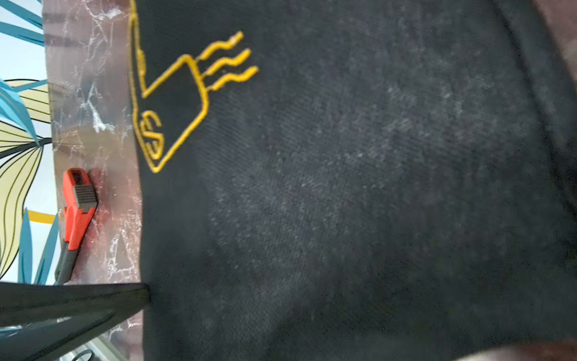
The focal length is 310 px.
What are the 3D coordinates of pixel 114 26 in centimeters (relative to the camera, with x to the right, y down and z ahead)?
(-16.6, -13.7, 33.1)

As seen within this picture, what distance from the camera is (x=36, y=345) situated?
0.130 meters

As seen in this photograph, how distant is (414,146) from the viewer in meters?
0.080

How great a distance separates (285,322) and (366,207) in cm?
4.5

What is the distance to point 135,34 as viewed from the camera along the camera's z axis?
5.14 inches

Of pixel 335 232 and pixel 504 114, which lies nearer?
pixel 504 114

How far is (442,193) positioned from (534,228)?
22mm

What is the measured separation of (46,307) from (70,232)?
0.376m

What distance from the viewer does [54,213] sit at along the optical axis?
592 mm

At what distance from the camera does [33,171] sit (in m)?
0.573

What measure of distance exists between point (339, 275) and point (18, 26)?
69.9cm

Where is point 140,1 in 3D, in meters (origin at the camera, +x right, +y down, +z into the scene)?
(-0.054, -0.061, 0.126)

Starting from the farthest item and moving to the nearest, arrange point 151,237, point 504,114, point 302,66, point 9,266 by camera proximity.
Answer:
point 9,266 > point 151,237 > point 302,66 > point 504,114

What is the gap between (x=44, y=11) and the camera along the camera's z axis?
52.4 cm

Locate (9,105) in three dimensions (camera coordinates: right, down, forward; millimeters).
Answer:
(-443, -109, 555)

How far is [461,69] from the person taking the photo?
7.3 centimetres

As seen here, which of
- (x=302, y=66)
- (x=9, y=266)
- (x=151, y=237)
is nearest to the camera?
(x=302, y=66)

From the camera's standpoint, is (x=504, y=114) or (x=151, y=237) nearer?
(x=504, y=114)

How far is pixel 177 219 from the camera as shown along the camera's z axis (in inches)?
5.02

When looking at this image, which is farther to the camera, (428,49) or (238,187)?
(238,187)

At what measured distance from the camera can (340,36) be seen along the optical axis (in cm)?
8.6

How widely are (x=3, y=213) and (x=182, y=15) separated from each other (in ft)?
2.011

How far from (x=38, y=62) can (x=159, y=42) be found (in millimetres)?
606
